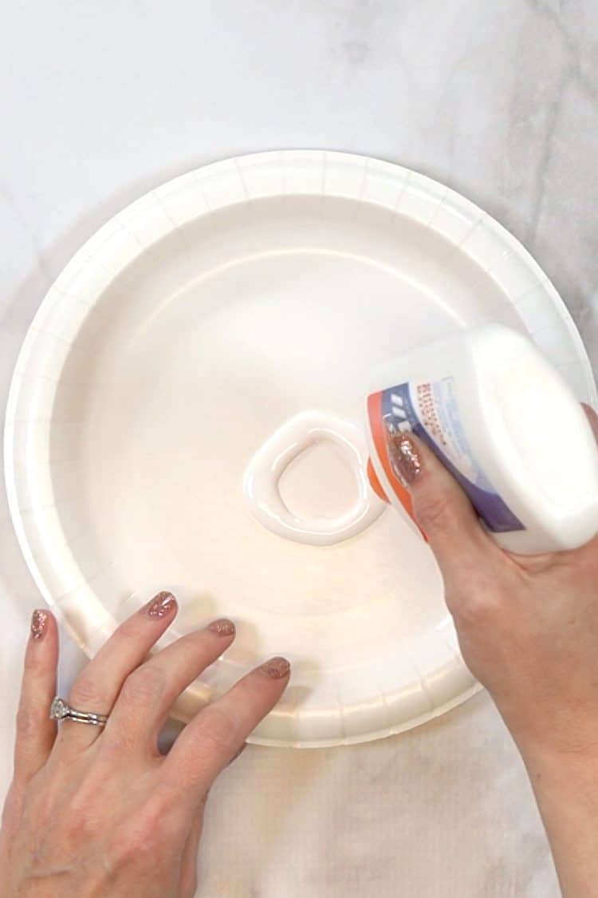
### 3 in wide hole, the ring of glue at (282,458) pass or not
Yep.

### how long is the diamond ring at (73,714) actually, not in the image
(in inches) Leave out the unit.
0.8

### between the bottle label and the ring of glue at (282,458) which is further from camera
ring of glue

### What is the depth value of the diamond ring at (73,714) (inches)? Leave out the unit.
17.0

